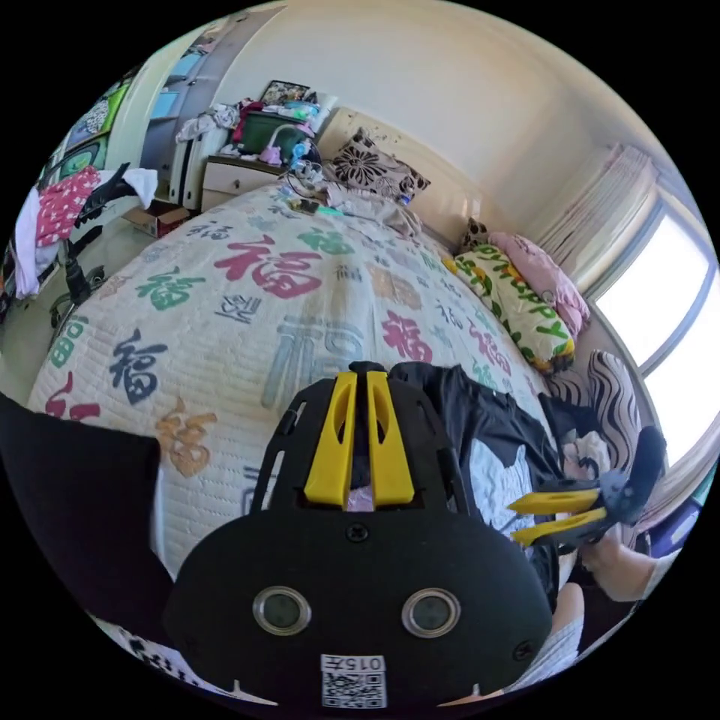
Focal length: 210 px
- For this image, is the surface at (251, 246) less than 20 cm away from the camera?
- no
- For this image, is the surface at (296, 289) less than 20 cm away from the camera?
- no
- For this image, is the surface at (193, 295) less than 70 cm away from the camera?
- yes
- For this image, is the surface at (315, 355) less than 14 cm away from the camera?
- no
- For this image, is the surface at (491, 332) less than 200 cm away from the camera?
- yes
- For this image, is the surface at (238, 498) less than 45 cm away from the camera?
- yes
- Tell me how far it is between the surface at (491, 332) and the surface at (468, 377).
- 59.9 cm
